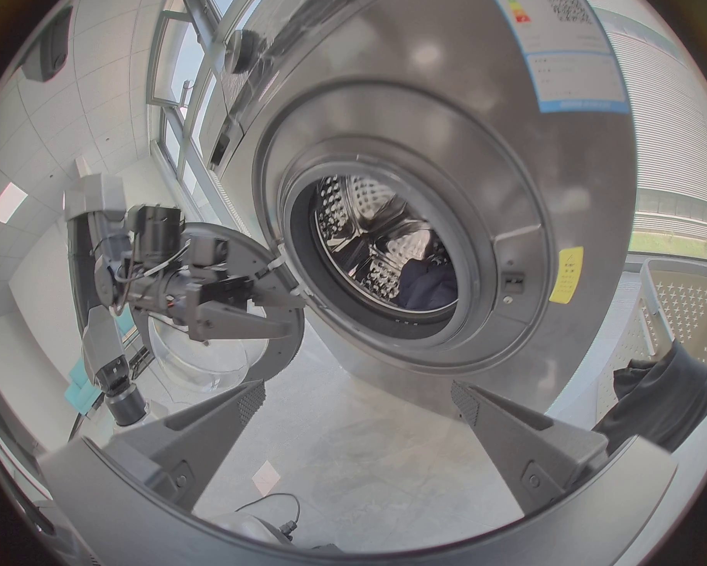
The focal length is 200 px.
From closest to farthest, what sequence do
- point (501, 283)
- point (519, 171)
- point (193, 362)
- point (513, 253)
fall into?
point (519, 171) < point (513, 253) < point (501, 283) < point (193, 362)

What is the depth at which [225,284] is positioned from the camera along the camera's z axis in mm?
190

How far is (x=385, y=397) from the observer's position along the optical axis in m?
0.57

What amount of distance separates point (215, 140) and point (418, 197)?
34.5 cm

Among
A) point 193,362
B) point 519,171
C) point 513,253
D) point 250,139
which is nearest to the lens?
point 519,171

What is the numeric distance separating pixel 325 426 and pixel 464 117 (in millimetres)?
757

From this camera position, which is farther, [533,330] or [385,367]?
[385,367]

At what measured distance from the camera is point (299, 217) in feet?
1.06

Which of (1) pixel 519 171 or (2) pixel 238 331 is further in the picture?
(2) pixel 238 331

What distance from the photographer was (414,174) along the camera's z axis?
15.5 cm

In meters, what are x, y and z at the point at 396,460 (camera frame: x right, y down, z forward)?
(0.111, 0.460, 0.408)

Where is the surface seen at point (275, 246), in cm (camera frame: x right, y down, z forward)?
(-16.4, -7.6, 40.2)

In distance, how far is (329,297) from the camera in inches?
16.32

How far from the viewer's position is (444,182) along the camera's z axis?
146 millimetres

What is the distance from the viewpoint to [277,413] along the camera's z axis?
663 mm

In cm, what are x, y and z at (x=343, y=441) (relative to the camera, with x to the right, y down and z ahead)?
(-3.1, 47.3, 50.1)

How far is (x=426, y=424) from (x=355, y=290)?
1.365ft

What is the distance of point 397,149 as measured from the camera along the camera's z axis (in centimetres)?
14.9

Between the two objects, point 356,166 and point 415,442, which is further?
point 415,442

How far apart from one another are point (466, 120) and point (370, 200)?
45.6 cm

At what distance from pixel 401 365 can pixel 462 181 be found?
35.5 cm

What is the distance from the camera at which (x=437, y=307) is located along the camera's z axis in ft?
1.13

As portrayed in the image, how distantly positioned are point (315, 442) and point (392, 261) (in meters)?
0.63
